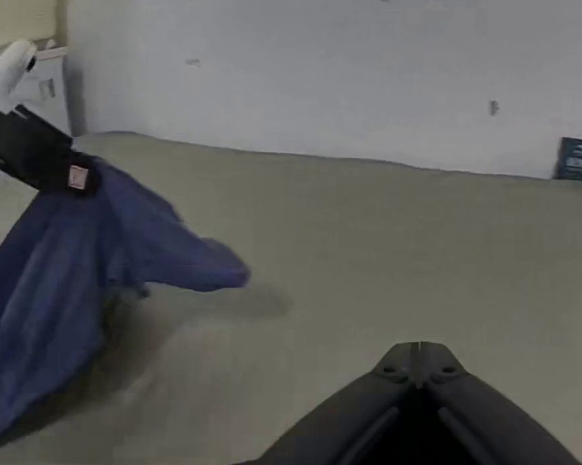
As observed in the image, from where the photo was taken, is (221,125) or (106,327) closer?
(106,327)

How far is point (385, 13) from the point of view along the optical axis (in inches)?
35.16

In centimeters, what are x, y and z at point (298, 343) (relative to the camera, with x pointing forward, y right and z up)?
(46.4, 0.3, -13.6)

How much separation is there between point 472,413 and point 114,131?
5.421 feet

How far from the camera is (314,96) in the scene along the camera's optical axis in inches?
42.55

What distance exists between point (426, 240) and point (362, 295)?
19.6cm

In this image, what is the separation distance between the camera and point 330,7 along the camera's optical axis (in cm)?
94.2

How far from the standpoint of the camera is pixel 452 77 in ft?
2.962

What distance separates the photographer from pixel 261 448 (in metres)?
0.346

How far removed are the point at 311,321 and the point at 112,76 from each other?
1342mm

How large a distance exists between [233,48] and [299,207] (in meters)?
0.632

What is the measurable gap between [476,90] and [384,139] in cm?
30.5

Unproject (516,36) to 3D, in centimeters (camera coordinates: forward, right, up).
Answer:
(78.0, 57.1, 52.3)

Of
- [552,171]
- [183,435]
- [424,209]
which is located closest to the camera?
[183,435]

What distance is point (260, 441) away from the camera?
353 mm

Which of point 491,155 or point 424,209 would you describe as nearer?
point 424,209

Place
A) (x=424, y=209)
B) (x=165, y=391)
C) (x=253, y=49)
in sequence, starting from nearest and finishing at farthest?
(x=165, y=391) → (x=424, y=209) → (x=253, y=49)

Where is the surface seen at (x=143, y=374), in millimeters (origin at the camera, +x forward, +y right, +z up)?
(432, -186, -169)

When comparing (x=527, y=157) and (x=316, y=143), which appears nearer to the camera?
(x=527, y=157)

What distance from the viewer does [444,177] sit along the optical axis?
3.025 ft

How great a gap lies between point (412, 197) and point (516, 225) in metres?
0.247

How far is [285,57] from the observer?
1060mm

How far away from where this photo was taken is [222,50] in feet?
3.704
